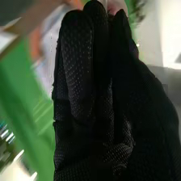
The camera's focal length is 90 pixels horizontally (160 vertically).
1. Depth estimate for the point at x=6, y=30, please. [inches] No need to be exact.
9
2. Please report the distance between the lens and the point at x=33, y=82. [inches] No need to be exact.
38
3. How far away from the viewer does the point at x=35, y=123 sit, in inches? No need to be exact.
41
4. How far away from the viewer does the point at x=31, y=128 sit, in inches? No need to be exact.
40
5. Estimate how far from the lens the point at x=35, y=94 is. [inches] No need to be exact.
39
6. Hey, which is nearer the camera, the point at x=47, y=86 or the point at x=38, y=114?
point at x=47, y=86
